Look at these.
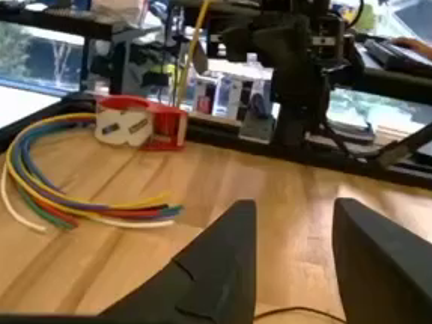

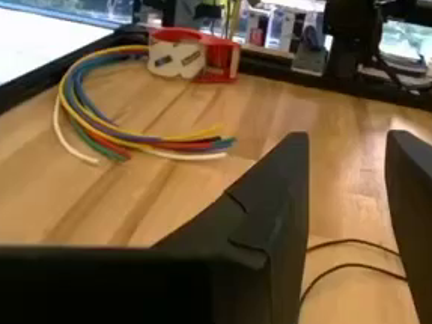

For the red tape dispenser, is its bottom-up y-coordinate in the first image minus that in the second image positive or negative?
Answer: negative
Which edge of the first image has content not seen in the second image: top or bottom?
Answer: top
